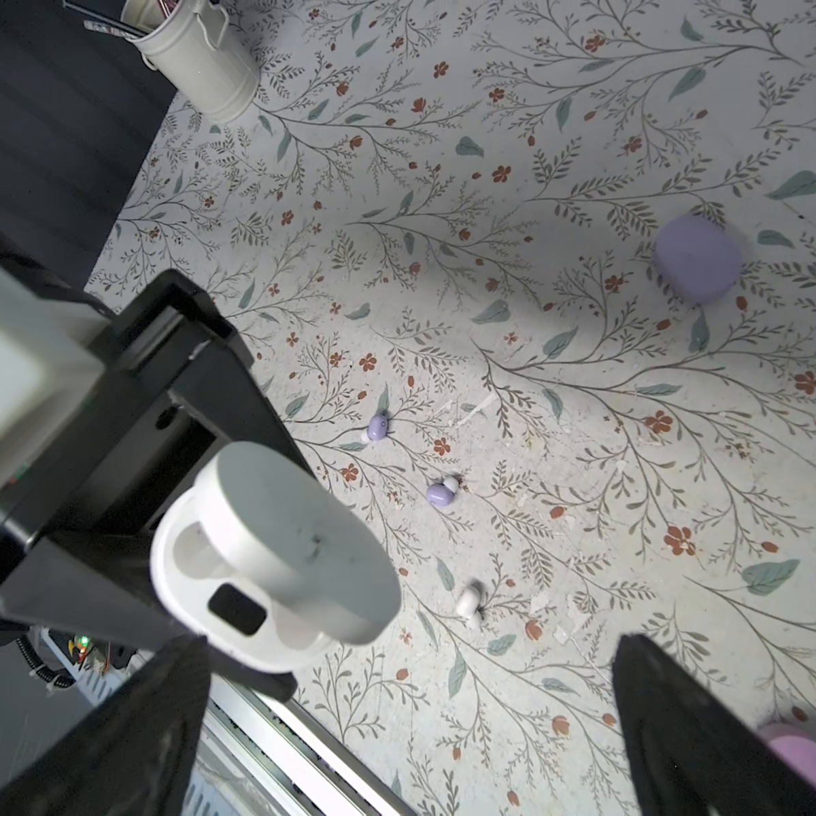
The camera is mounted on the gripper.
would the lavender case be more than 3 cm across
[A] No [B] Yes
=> [B]
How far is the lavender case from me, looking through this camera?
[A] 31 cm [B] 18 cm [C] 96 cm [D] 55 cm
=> [A]
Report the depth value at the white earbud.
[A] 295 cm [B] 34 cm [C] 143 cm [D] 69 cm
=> [B]
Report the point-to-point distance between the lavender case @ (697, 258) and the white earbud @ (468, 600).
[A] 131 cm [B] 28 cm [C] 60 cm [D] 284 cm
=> [B]
